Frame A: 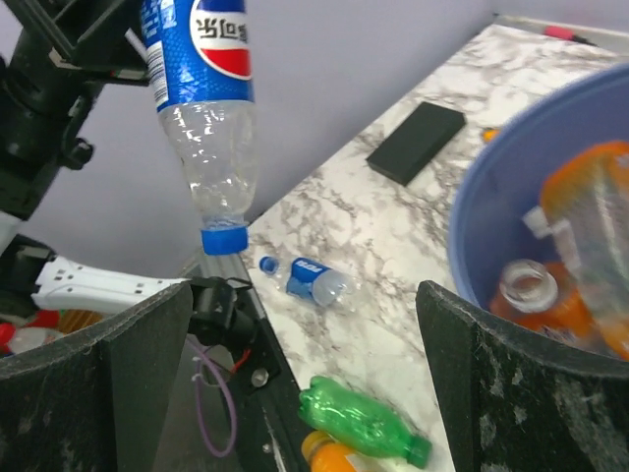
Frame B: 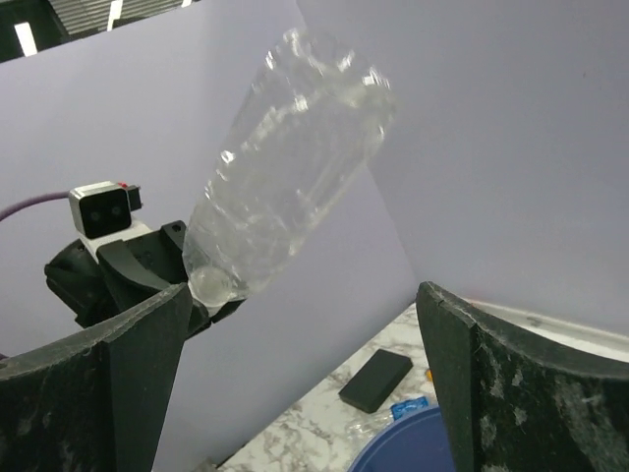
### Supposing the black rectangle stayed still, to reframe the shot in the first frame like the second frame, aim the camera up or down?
Up

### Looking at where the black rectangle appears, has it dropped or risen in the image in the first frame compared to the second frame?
Risen

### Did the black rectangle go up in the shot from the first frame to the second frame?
No

